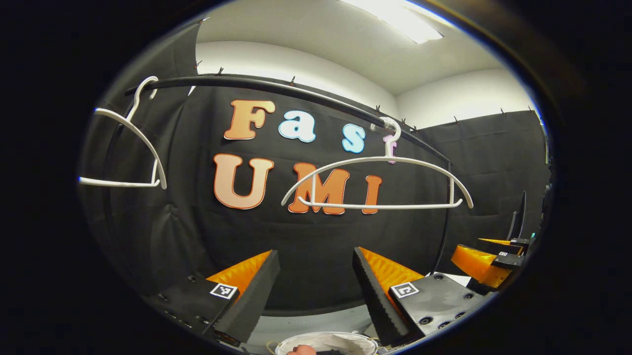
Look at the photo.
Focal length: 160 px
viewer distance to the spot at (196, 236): 67.6 cm
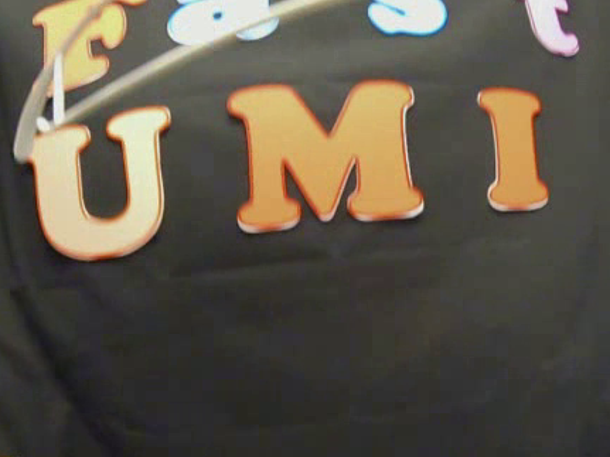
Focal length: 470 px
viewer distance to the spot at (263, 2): 88.0 cm
